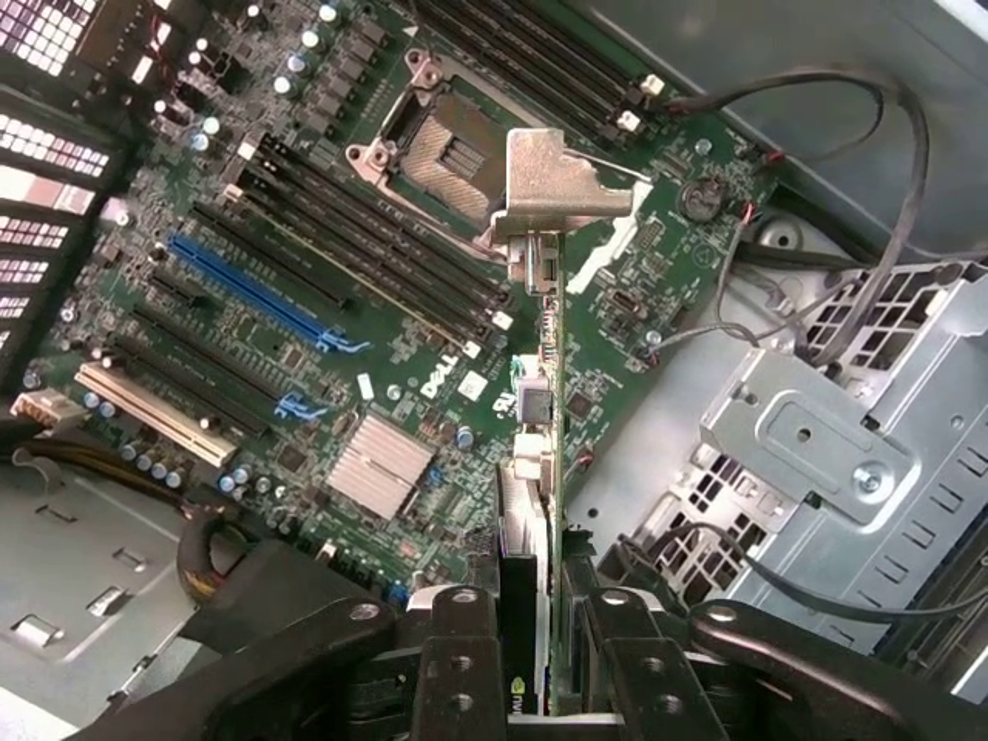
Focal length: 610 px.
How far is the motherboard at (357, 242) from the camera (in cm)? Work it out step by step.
Physical size ≈ 29.0 cm
Edges: (151, 122), (635, 404)
Size in the image = √((635 - 151)² + (404 - 122)²) = 560 px
Depth = focal length · physical size / size in the image = 610 · 29.0 / 560 = 31.6 cm
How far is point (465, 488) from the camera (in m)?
0.334
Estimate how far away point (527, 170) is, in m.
0.121
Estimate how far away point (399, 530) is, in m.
0.336
